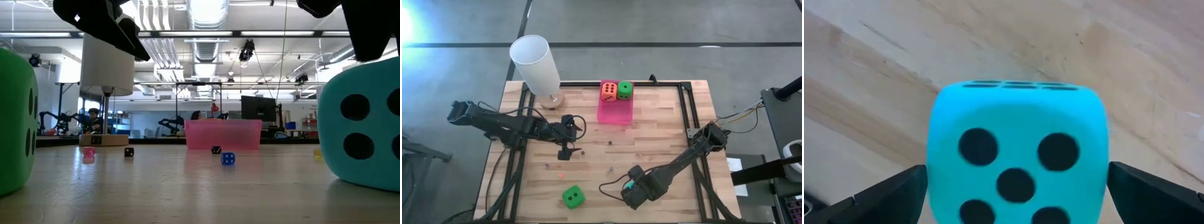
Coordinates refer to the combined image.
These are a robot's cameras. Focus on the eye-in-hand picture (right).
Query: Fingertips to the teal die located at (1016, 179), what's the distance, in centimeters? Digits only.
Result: 0.4
